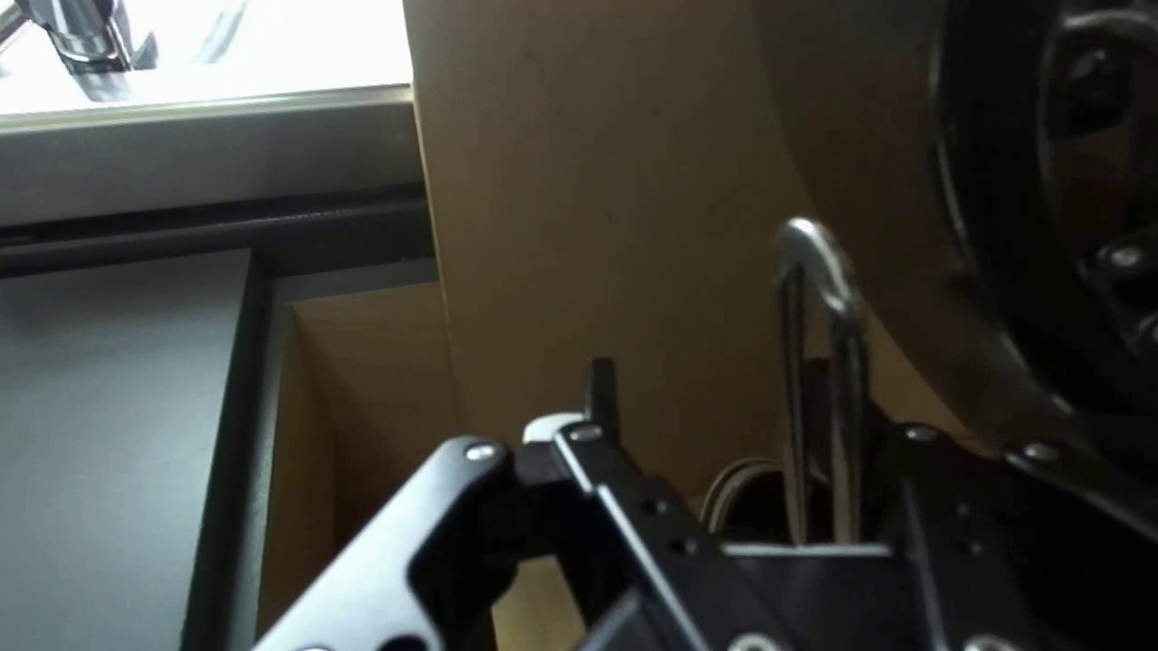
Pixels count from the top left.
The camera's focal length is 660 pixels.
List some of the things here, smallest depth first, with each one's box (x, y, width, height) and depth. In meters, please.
gray cabinet door: [0, 250, 250, 401]; 0.229 m
chrome faucet: [15, 0, 142, 74]; 0.270 m
wooden drawer: [257, 281, 700, 370]; 0.327 m

